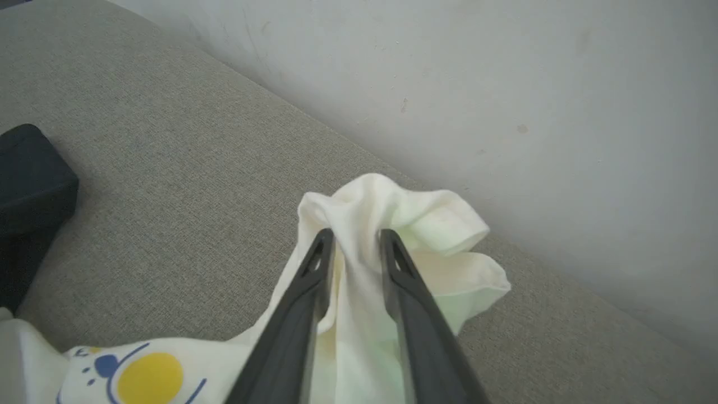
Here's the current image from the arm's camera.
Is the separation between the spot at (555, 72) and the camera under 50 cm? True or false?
true
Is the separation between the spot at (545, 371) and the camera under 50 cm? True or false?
true
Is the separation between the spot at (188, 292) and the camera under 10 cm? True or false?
false
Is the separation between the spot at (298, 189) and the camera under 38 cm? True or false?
true
